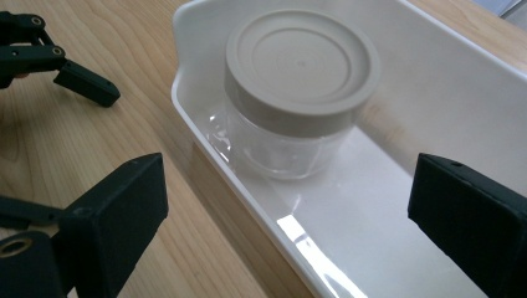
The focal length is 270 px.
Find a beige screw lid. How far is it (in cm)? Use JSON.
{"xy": [302, 72], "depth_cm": 13.7}
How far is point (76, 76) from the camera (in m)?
0.19
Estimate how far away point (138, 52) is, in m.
0.25
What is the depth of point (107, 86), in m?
0.20
